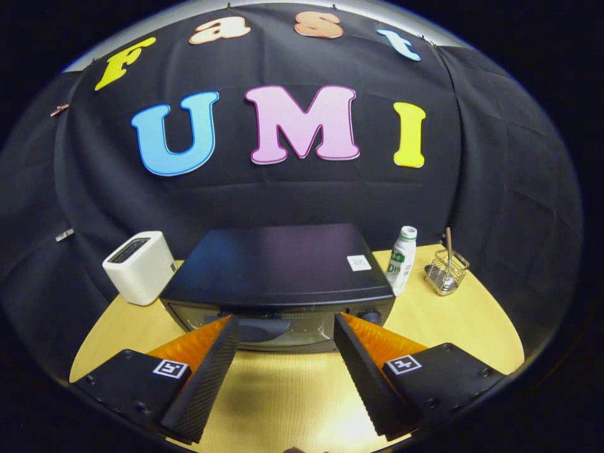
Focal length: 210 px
[request] What depth does the camera see the bottle located at (402, 260) at?
[reply] 39.0 centimeters
[request] Can you tell me which is farther away, the point at (136, 239) or the point at (128, 311)?
[reply] the point at (136, 239)
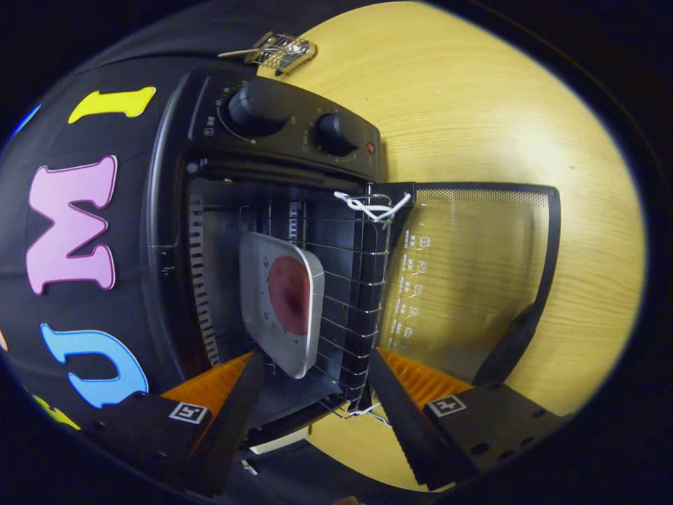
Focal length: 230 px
[request] What depth does the camera see the black toaster oven located at (281, 133) at?
[reply] 11.6 centimeters
[request] Can you tell me which is farther away, the point at (420, 106) or the point at (183, 114)?
[reply] the point at (420, 106)
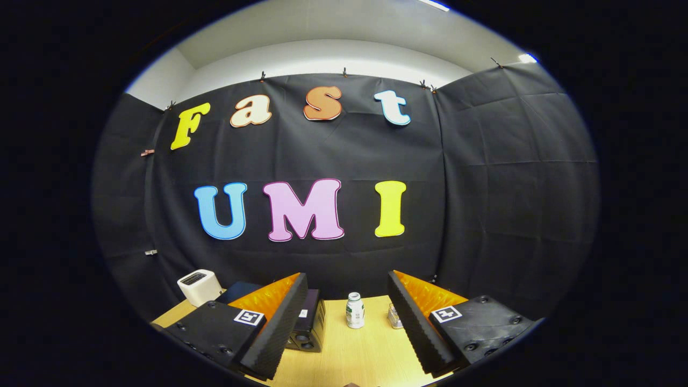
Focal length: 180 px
[request] What depth does the camera see the dark toaster oven located at (309, 322) at?
[reply] 33.5 centimeters
[request] Can you tell me which is farther away, the point at (380, 128) or the small white bottle located at (355, 310)?
[reply] the point at (380, 128)
